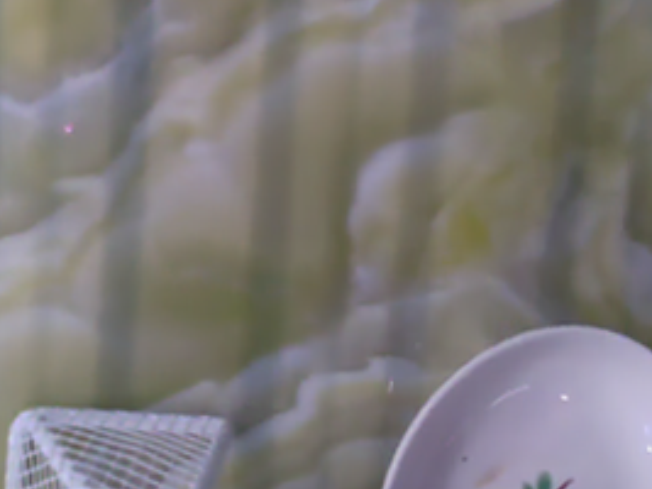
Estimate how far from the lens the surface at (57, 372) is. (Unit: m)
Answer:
roughly 0.309 m
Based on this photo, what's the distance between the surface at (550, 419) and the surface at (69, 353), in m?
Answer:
roughly 0.132 m
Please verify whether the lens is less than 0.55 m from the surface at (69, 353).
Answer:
yes
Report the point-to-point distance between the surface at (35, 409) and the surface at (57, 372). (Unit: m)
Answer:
roughly 0.012 m
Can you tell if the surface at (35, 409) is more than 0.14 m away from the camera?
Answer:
yes
